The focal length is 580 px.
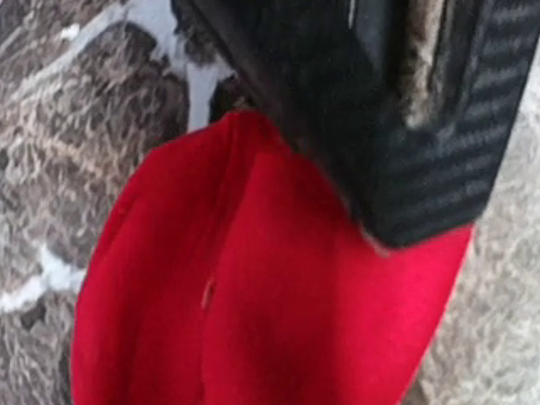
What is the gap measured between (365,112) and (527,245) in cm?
5.7

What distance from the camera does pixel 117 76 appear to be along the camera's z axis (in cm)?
12.8

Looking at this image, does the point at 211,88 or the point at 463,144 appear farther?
the point at 211,88

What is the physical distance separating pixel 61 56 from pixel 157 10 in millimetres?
27

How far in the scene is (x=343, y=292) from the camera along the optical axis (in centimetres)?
8.0

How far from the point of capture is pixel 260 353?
0.268 ft

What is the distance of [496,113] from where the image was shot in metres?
0.065

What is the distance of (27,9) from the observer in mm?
139

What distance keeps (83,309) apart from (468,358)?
75mm

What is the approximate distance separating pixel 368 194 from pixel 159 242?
5.5 centimetres

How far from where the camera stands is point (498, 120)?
0.215ft

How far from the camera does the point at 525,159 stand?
4.03 inches

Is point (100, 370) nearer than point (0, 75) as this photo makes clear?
Yes

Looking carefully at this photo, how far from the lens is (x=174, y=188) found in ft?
0.367

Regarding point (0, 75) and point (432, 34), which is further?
point (0, 75)

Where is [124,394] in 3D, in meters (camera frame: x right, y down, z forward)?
(-0.029, 0.038, 0.108)

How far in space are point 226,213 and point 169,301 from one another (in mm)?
20

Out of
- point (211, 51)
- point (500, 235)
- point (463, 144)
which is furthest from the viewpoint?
point (211, 51)

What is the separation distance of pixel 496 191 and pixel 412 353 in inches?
1.54

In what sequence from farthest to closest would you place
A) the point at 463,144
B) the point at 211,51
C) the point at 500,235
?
the point at 211,51 → the point at 500,235 → the point at 463,144

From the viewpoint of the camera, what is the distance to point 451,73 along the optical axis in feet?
0.207

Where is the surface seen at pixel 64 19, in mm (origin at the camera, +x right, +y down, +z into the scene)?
(-52, -46, 135)

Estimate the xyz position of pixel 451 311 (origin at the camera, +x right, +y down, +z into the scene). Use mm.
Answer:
(34, 20, 103)
